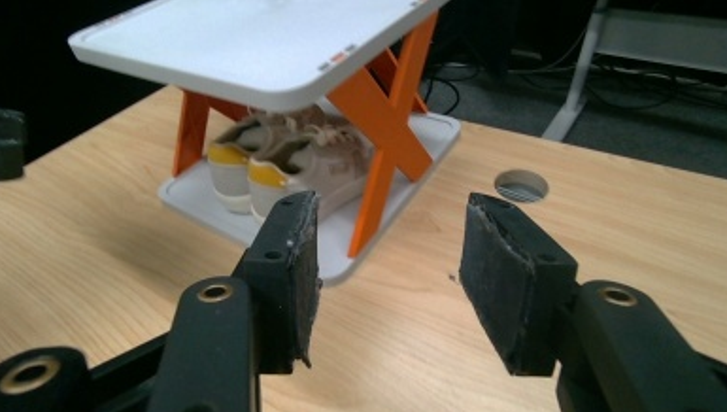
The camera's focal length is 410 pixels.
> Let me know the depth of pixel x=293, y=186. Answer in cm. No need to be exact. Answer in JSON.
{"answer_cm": 33}
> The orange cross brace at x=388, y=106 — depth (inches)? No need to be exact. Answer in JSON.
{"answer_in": 13}
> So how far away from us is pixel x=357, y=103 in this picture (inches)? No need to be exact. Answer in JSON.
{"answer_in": 11}
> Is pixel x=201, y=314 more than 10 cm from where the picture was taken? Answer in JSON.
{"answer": false}
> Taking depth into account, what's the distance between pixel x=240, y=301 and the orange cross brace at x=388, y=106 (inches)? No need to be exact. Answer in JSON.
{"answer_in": 11}
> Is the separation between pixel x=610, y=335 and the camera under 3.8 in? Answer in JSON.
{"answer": true}
